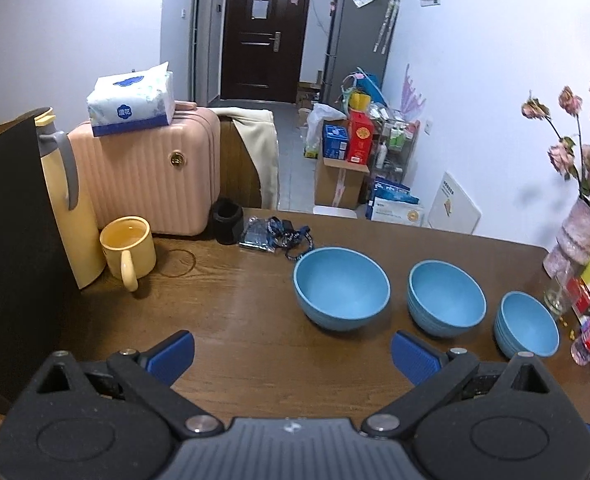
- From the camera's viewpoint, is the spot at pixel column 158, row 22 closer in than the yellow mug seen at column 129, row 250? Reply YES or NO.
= NO
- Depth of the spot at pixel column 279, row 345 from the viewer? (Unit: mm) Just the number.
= 439
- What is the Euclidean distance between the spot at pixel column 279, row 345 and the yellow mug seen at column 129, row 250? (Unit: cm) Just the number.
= 28.6
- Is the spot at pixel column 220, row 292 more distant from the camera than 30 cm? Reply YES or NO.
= YES
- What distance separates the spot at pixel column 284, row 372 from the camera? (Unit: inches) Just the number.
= 15.9
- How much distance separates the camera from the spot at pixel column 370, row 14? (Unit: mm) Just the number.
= 2309
